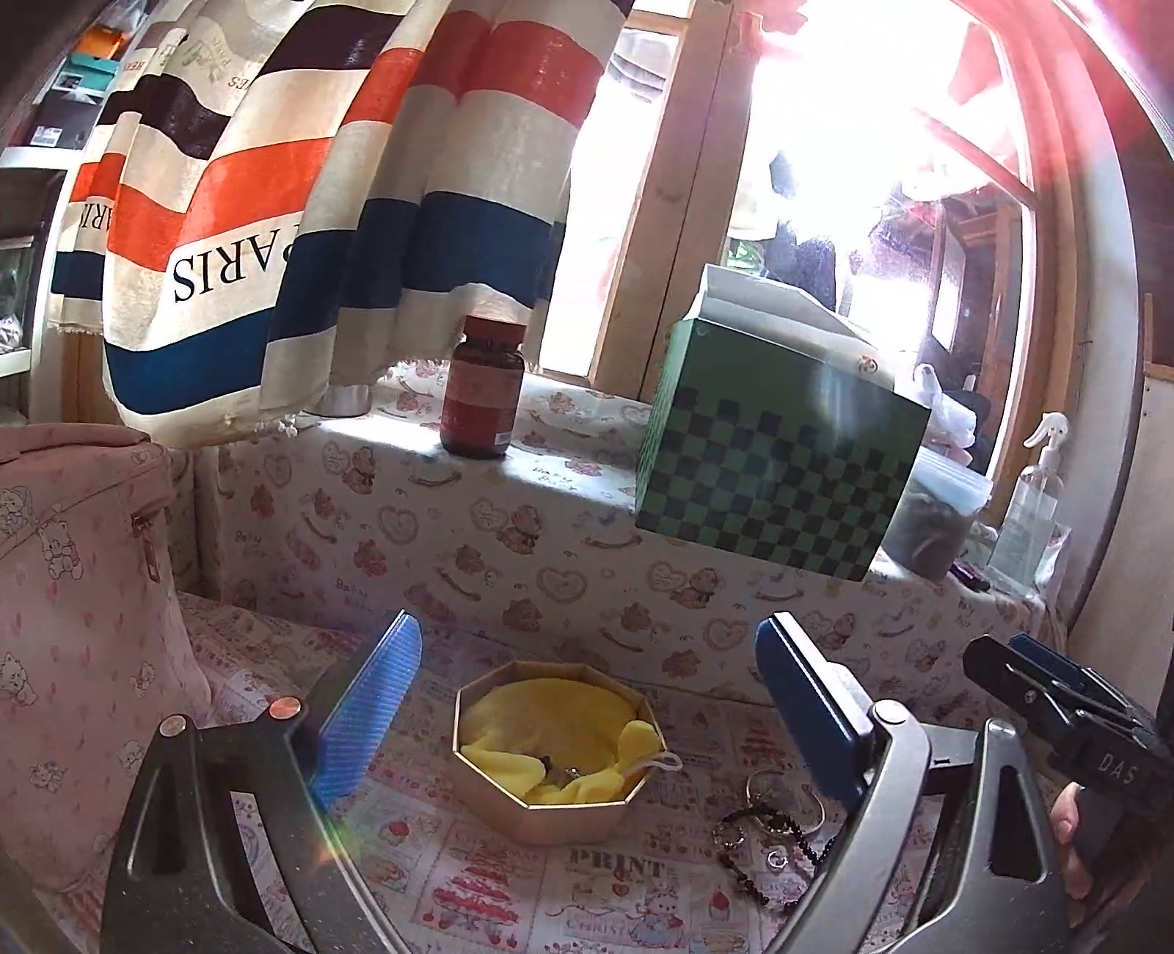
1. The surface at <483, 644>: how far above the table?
0.000 m
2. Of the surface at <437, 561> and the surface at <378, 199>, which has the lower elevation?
the surface at <437, 561>
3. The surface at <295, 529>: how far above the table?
0.047 m
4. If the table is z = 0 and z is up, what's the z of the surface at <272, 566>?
0.000 m
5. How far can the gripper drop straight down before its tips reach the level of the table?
0.164 m
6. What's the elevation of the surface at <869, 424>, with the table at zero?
0.249 m
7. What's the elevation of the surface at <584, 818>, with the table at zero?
0.030 m
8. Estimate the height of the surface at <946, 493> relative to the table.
0.225 m
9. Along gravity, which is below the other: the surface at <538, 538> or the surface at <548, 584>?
the surface at <548, 584>
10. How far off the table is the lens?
0.231 m
